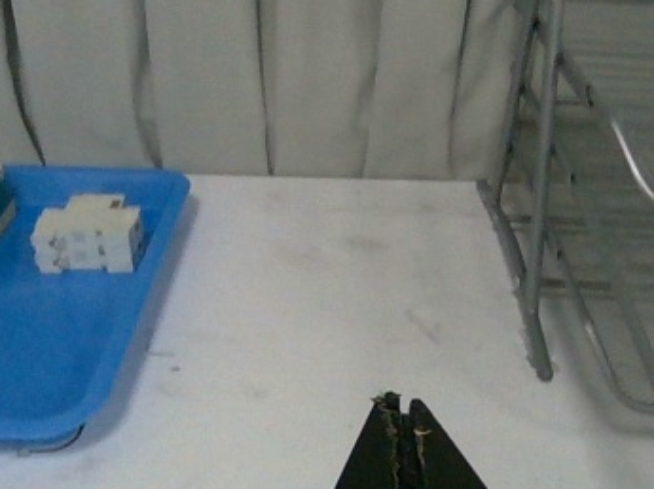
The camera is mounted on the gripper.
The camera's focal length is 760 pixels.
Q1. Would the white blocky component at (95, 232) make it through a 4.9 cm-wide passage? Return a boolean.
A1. False

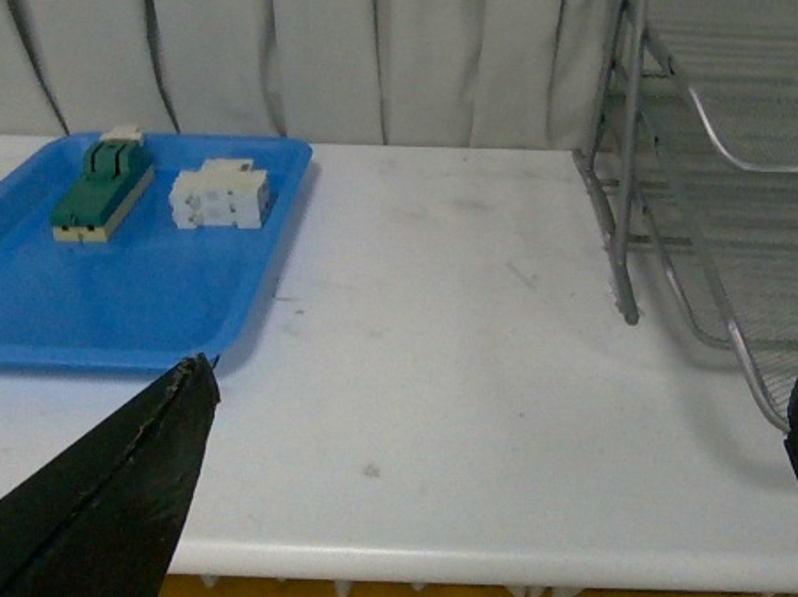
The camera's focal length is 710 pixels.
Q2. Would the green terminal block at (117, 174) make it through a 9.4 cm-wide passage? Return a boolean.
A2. True

